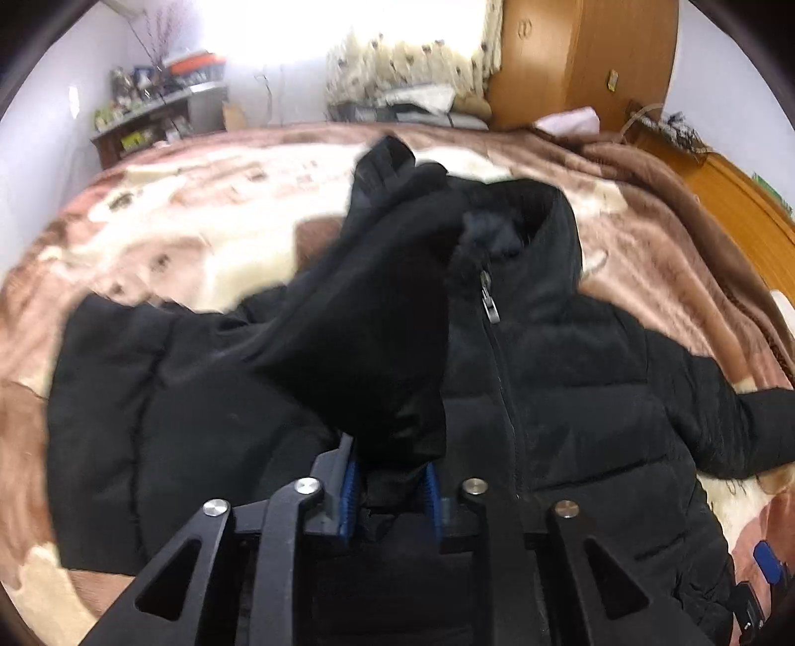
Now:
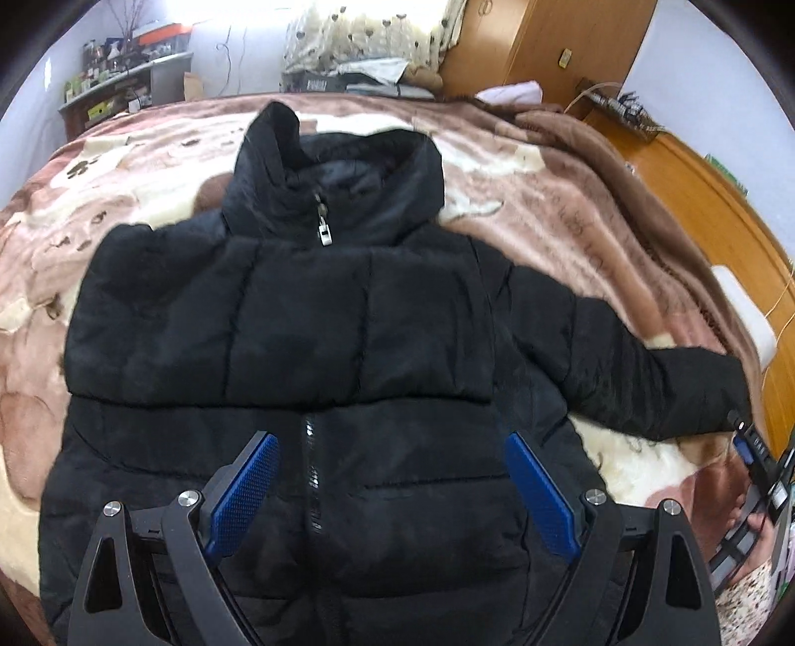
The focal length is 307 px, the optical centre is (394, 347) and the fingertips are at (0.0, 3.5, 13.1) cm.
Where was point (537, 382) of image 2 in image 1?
[681, 451]
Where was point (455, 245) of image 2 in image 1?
[602, 315]
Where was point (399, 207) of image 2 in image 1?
[555, 277]
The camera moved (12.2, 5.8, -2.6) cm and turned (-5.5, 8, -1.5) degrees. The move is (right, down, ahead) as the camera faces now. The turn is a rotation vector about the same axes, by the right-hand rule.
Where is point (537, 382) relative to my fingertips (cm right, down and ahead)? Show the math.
Match in image 1: (681, 451)
Lens distortion: too large to triangulate
Depth ~ 26.2 cm
Right of the camera ~ 13.3 cm
Down from the camera ~ 3.3 cm
From the fingertips = (right, down, depth) - fingertips = (13.3, 3.3, 26.2) - (0.0, 3.5, 13.1) = (13.3, -0.2, 13.1) cm
Would closing now pinch that exact spot? no
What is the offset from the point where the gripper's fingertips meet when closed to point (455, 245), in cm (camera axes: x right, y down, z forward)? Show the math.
Match in image 1: (602, 315)
Lens distortion: too large to triangulate
Depth ~ 33.0 cm
Right of the camera ~ 6.9 cm
Down from the camera ~ -11.6 cm
From the fingertips = (right, down, depth) - fingertips = (6.9, -11.6, 33.0) - (0.0, 3.5, 13.1) = (6.9, -15.1, 19.9) cm
Would closing now pinch that exact spot? no
